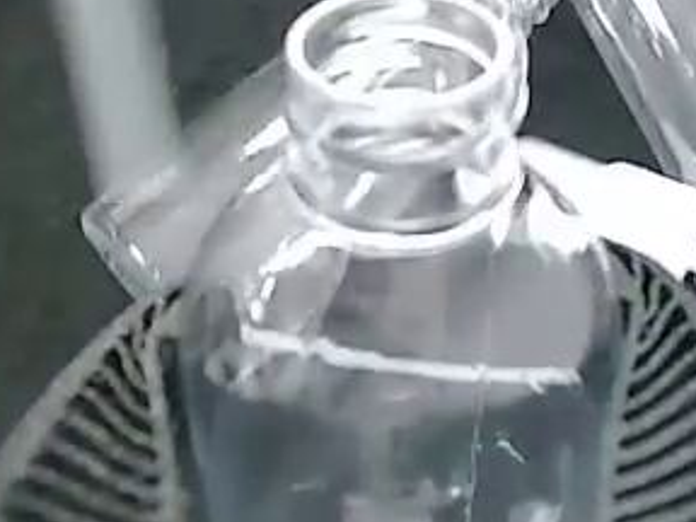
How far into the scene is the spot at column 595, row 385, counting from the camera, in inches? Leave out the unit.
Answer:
4.3
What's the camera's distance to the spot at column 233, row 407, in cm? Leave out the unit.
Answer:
11.2
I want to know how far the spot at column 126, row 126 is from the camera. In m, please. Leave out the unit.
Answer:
0.254
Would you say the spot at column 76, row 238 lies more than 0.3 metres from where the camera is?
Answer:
no
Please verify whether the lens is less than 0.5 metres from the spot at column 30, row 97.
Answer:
yes
